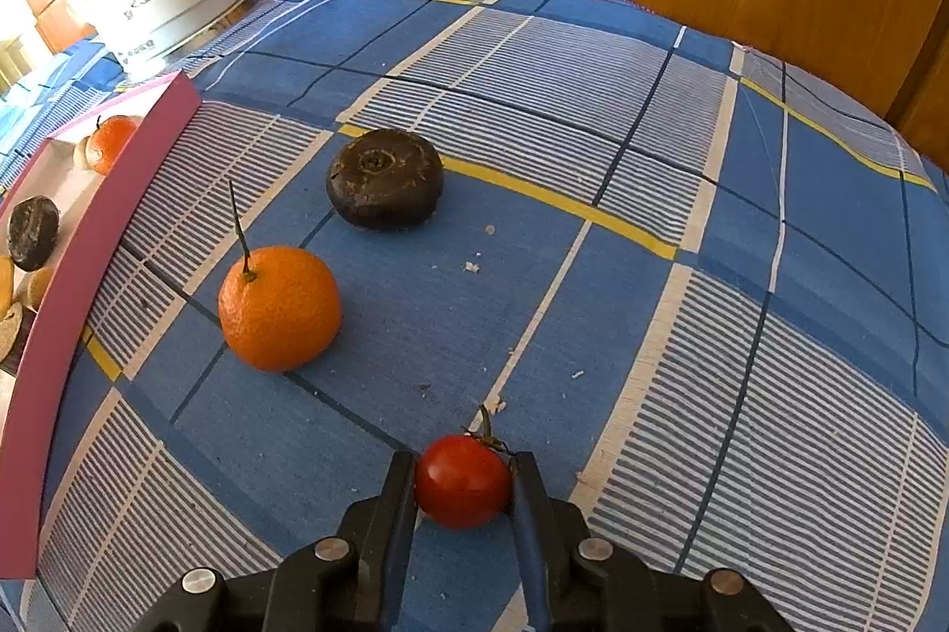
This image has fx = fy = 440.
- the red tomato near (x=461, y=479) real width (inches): 1.0
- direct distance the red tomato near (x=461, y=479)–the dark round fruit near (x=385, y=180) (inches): 4.1
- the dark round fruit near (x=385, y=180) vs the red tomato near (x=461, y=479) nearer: red tomato
